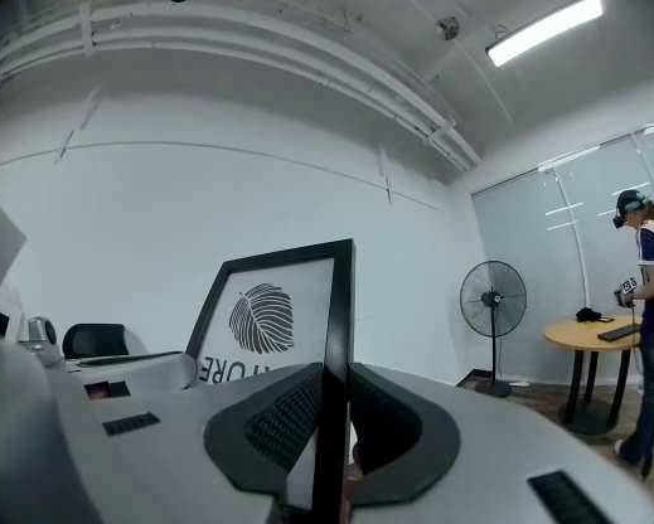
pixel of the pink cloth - no pink cloth in view
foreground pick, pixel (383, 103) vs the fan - pixel (383, 103)
